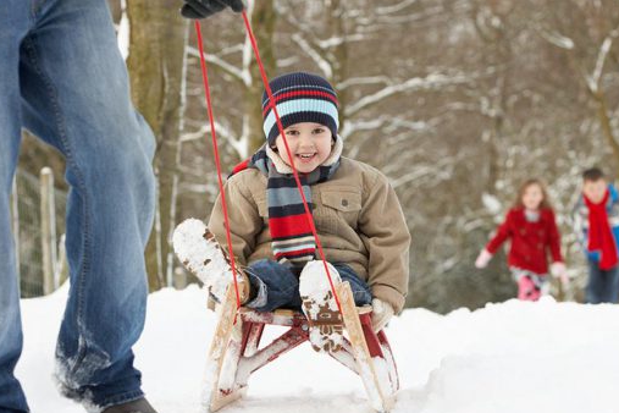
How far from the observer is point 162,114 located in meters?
12.1

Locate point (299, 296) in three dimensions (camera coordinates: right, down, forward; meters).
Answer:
(-0.03, 0.29, 5.79)

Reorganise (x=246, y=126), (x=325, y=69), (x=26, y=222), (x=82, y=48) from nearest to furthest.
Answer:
1. (x=82, y=48)
2. (x=26, y=222)
3. (x=246, y=126)
4. (x=325, y=69)

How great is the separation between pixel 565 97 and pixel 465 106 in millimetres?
2246

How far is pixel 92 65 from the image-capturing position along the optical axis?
13.9ft

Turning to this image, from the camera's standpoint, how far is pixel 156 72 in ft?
38.8

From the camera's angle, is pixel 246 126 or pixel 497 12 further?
pixel 497 12

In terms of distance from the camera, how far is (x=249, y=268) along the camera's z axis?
19.2 feet

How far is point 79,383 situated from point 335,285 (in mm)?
1146

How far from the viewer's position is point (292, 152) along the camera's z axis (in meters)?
6.33

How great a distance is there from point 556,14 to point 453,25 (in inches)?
289

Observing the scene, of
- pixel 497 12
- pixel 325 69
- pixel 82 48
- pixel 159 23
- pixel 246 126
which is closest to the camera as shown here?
pixel 82 48

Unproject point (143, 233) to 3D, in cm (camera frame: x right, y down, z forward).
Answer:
(-42, 7, 462)

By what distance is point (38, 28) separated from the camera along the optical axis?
4.23 m

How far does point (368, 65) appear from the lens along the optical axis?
1412 inches

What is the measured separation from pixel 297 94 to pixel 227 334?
3.82 feet

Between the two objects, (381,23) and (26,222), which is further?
(381,23)

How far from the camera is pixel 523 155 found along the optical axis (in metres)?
38.9

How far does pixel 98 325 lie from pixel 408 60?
1209 inches

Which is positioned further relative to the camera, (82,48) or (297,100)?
(297,100)

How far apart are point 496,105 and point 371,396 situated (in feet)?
110

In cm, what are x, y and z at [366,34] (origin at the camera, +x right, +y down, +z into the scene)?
(102, -306, 3227)

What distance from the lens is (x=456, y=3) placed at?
3707cm
